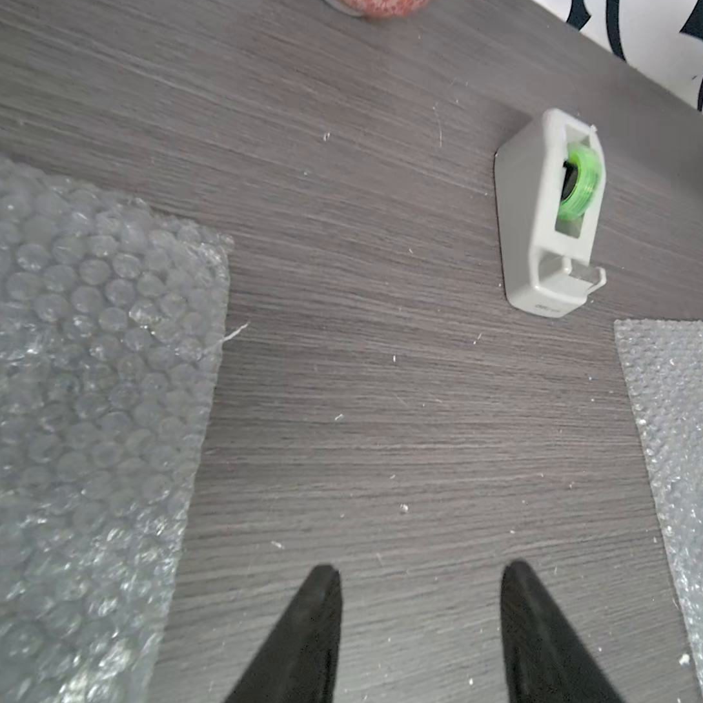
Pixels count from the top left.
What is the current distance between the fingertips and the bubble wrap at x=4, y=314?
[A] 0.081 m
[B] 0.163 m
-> [B] 0.163 m
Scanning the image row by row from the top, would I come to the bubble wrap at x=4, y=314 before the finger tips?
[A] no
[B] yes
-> [B] yes
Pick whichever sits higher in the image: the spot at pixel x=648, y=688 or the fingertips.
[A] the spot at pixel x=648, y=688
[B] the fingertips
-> [B] the fingertips
